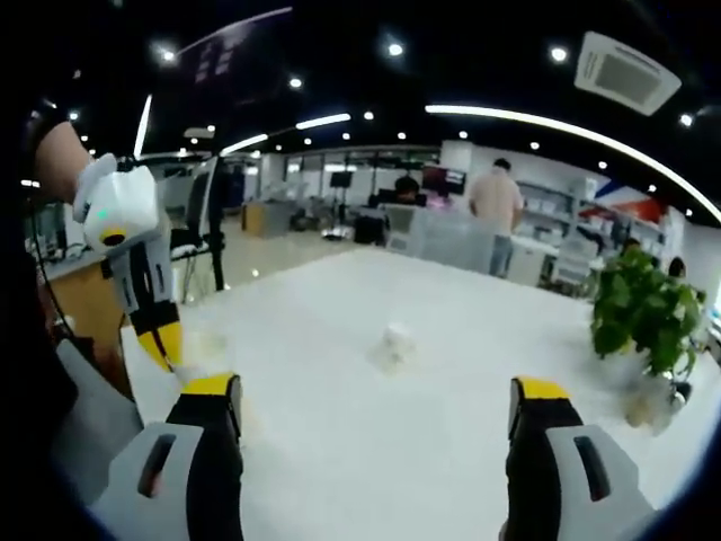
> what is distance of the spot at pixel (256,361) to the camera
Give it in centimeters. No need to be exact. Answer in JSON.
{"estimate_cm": 38}
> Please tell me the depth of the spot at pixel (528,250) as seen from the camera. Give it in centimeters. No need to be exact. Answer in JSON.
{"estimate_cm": 234}
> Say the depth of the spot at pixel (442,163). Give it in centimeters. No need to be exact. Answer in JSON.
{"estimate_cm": 474}
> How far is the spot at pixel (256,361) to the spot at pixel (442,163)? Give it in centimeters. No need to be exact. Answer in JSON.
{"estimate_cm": 537}
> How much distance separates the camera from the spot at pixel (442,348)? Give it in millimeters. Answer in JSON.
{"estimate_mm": 479}
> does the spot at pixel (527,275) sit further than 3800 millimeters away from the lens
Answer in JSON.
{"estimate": false}
